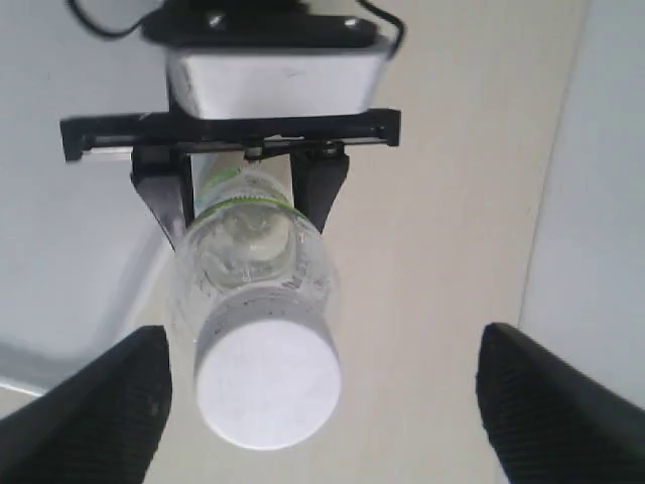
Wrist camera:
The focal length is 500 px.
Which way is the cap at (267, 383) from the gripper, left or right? To bring the tool in line with the cap at (267, 383), nudge it left.
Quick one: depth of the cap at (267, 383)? The estimated depth of the cap at (267, 383) from the camera is 0.135 m.
